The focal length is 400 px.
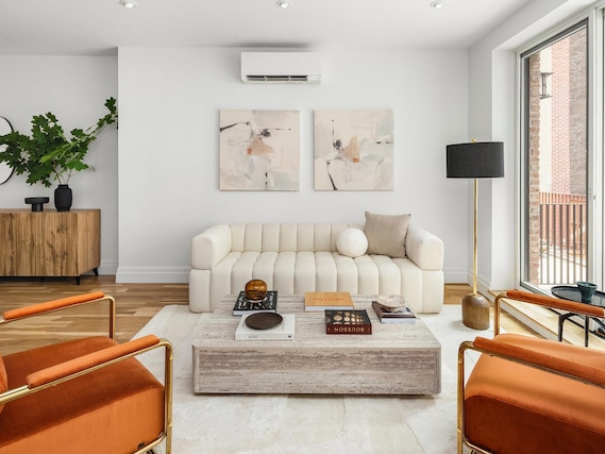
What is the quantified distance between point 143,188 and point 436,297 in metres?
3.37

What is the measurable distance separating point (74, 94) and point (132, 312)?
117 inches

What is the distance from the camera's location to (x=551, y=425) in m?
1.16

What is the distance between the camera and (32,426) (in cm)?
113

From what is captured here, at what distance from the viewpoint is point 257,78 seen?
4.38 m

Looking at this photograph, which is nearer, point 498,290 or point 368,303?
point 368,303

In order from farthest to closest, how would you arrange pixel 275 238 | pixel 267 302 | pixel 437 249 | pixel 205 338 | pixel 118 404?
pixel 275 238
pixel 437 249
pixel 267 302
pixel 205 338
pixel 118 404

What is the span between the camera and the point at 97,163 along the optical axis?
4892mm

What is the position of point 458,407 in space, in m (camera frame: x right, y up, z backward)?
(0.54, -0.63, -1.37)

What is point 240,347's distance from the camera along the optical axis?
200 centimetres

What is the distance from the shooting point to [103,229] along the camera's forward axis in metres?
4.93

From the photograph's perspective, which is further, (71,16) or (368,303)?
(71,16)

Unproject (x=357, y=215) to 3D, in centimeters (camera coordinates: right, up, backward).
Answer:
(64, 13, -457)

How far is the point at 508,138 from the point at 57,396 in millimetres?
4107

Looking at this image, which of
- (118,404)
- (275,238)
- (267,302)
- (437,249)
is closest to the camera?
(118,404)

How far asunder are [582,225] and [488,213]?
3.41 ft

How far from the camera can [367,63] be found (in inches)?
178

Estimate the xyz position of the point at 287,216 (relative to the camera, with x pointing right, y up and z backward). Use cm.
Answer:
(-17, 12, -459)

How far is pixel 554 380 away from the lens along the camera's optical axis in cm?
136

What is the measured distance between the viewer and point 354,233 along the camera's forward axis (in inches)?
152

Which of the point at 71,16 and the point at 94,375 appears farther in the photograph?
the point at 71,16

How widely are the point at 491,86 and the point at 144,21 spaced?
3.47 meters

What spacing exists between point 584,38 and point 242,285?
332 cm
